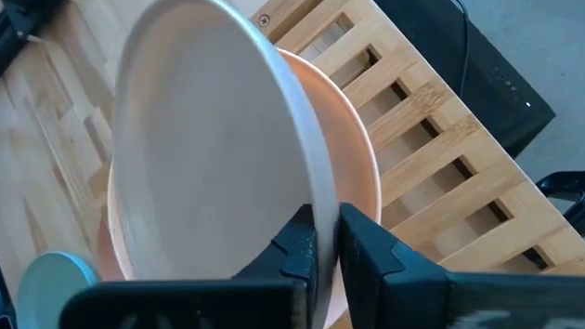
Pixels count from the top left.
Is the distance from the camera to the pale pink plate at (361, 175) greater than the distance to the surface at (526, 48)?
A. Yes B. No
B
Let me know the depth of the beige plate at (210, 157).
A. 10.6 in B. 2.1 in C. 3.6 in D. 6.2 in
D
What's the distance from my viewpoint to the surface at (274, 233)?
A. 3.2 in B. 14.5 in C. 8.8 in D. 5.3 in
D
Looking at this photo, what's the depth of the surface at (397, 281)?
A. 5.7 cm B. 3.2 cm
A
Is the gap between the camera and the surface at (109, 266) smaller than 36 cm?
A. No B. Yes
A
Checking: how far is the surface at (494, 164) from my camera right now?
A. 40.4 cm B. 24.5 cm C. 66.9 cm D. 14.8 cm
D
